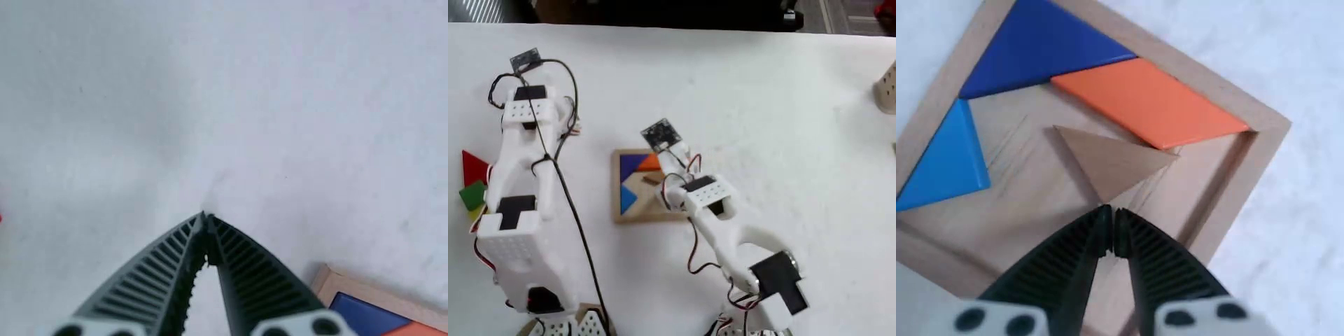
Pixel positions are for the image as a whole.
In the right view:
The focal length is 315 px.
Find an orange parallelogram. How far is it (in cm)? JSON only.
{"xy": [1148, 101], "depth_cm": 11.4}
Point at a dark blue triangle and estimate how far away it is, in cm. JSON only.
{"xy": [1040, 48], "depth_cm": 11.3}
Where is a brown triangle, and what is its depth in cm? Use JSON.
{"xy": [1106, 158], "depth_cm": 11.5}
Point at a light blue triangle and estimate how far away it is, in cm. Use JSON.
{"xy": [948, 158], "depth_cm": 11.2}
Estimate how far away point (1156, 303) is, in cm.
7.9
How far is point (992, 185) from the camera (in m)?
0.12
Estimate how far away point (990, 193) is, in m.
0.12
